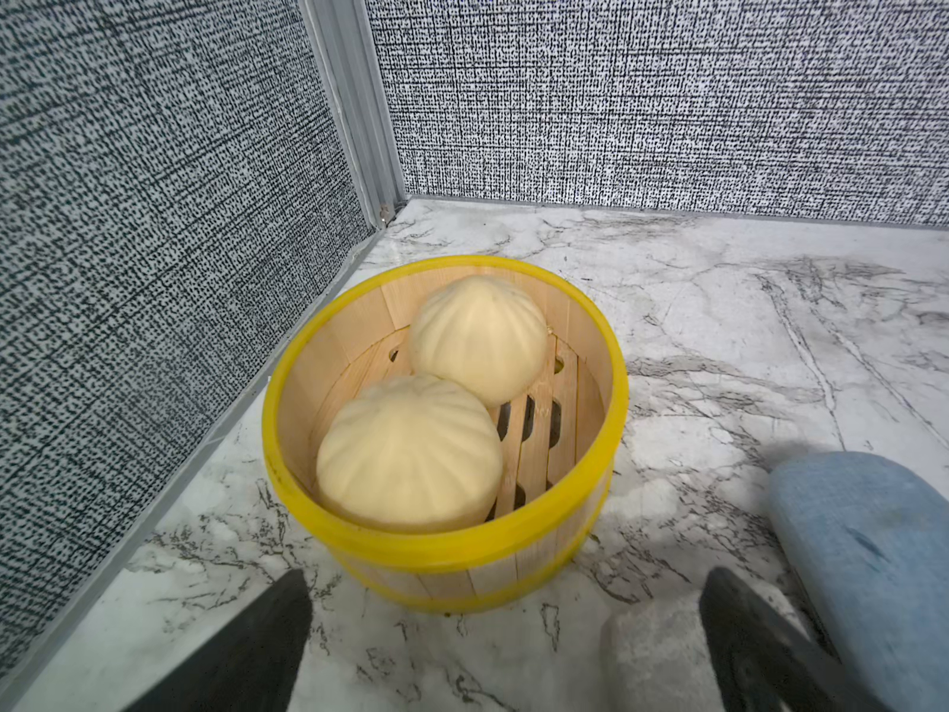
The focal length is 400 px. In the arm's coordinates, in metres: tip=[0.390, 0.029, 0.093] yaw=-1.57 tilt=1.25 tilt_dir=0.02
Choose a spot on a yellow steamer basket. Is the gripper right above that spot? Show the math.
Yellow steamer basket: at (443, 549)
Spot straight below the gripper: (505, 661)
Offset right in the image ≈ -0.017 m
Offset up in the image ≈ 0.018 m
Image right, in the arm's axes = (cos(yaw), sin(yaw)) = (cos(-1.57), sin(-1.57)) = (0.001, -1.000)
Image up, in the arm's axes = (-sin(yaw), cos(yaw)) = (1.000, 0.001)
Move = offset right * image right + offset up * image up = -0.017 * (0.001, -1.000) + 0.018 * (1.000, 0.001) = (0.018, 0.017) m
Goal = tip + move = (0.390, 0.029) + (0.018, 0.017) = (0.408, 0.046) m
Length of the move = sqrt(0.018^2 + 0.017^2) = 0.025 m
Lined up (within 0.02 m)? 0.025 >= 0.02, so no
